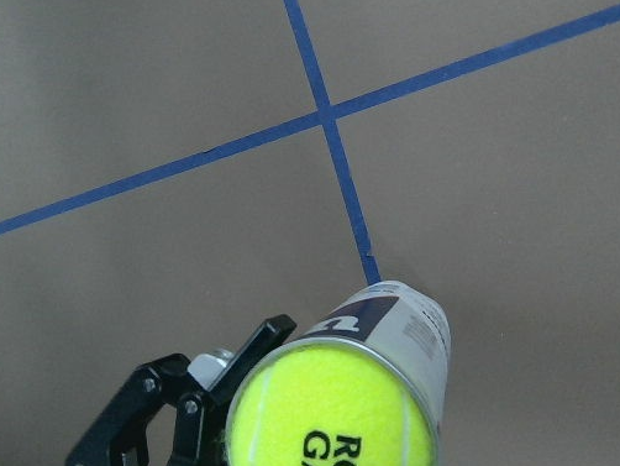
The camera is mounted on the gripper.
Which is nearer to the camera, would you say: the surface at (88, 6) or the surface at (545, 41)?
The nearer one is the surface at (545, 41).

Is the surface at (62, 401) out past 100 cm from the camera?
no

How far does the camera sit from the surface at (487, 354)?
That's 39.1 cm.

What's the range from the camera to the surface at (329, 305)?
The depth is 41.4 cm.

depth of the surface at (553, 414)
I'd say 38.4 cm.

